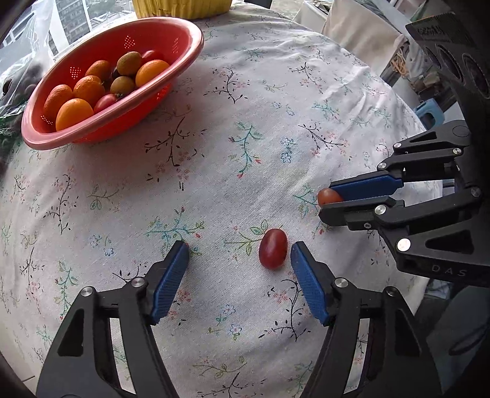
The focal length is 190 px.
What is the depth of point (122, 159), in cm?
13.5
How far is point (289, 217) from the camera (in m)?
0.140
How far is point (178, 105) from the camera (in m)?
0.157
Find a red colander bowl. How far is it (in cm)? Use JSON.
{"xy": [179, 40], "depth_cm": 13.9}
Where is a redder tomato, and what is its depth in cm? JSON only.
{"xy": [273, 249], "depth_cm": 11.6}
